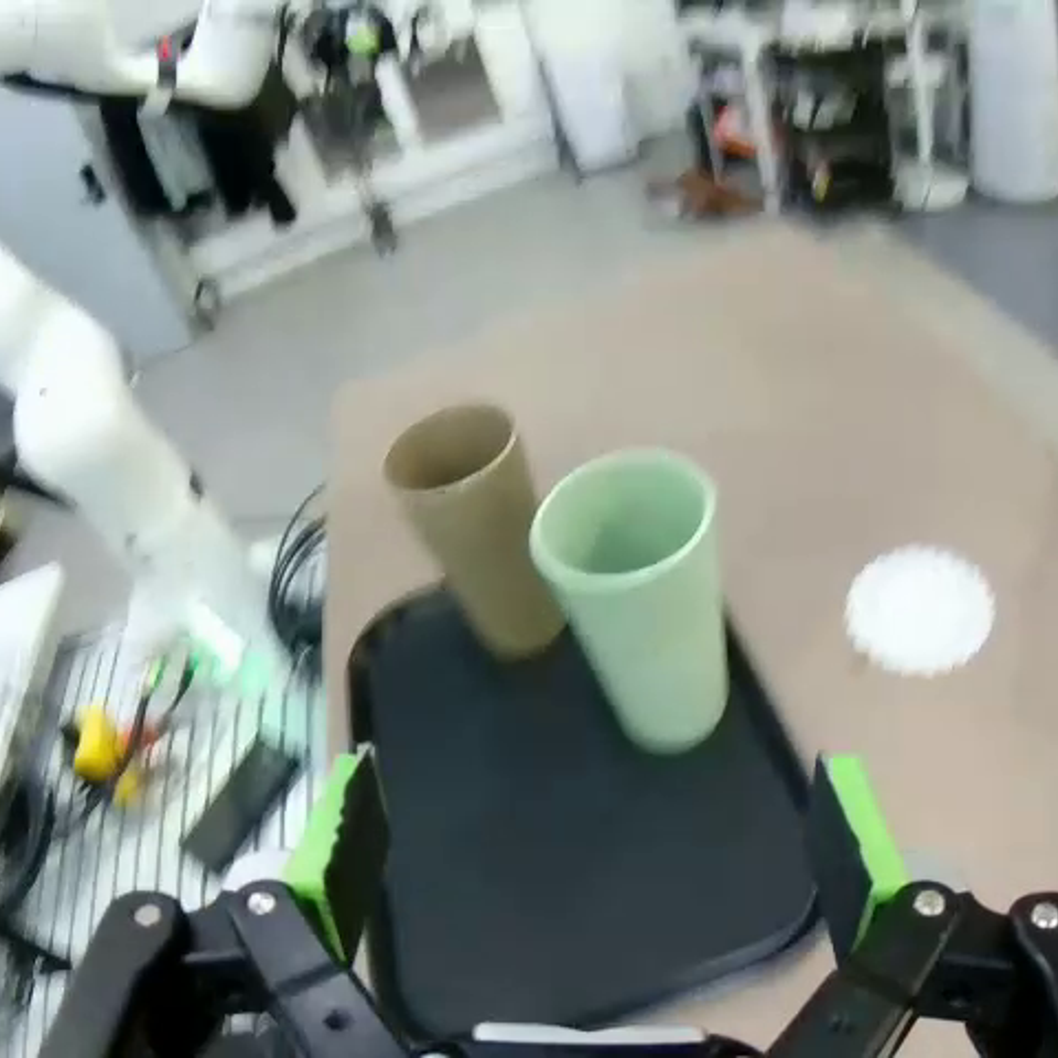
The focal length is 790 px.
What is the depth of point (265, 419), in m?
2.889
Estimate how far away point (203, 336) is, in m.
3.787
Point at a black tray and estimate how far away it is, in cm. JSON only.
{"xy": [578, 876], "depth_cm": 41.6}
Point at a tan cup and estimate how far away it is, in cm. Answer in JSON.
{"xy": [479, 494], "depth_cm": 42.9}
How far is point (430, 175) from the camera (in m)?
3.836
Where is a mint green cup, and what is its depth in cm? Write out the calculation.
Position in the image: (627, 530)
Edge pixels: (562, 607), (720, 597)
Size in the image = √((720 - 562)² + (607 - 597)²) = 158 px
True size ≈ 7.8 cm
Distance = focal length × true size / size in the image = 790 × 7.8 / 158 = 39.0 cm
